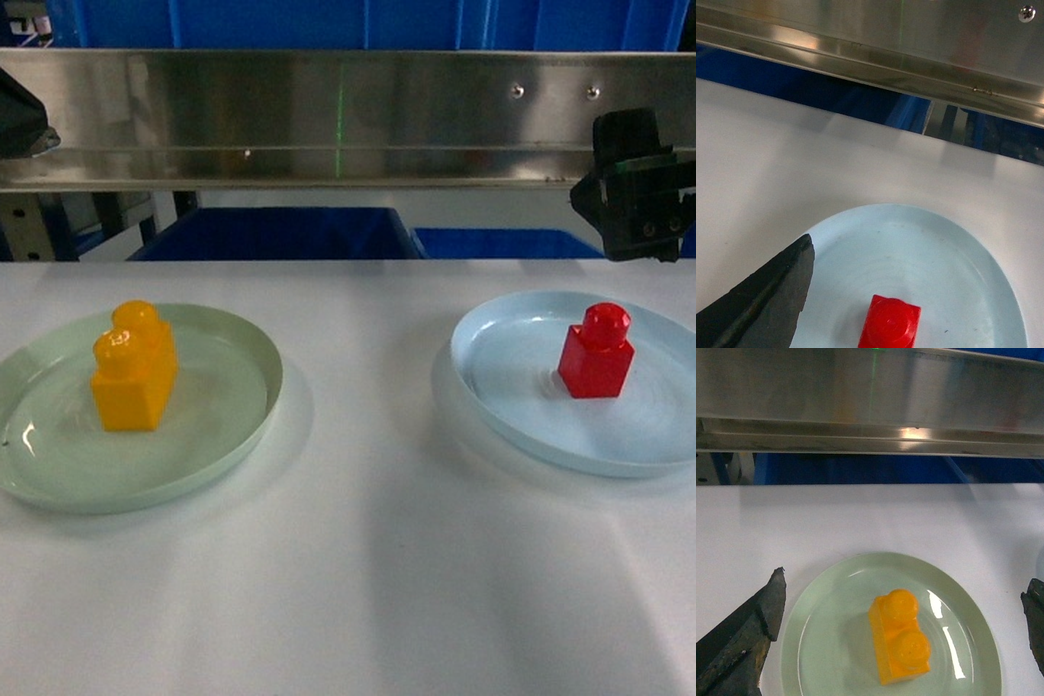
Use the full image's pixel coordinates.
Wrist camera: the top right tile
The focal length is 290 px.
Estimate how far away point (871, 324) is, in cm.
15.2
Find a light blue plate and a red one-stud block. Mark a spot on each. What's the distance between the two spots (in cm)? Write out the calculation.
Light blue plate: pixel (961, 267), depth: about 22.8 cm
Red one-stud block: pixel (890, 324), depth: about 15.0 cm
Offset in the image plane: about 5.1 cm
Depth offset = 22.8 - 15.0 = 7.8 cm
Total distance = sqrt(offset in the image plane^2 + depth offset^2) = sqrt(5.1^2 + 7.8^2) = 9.3 cm
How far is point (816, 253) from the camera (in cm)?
22.2
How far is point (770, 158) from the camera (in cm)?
27.7
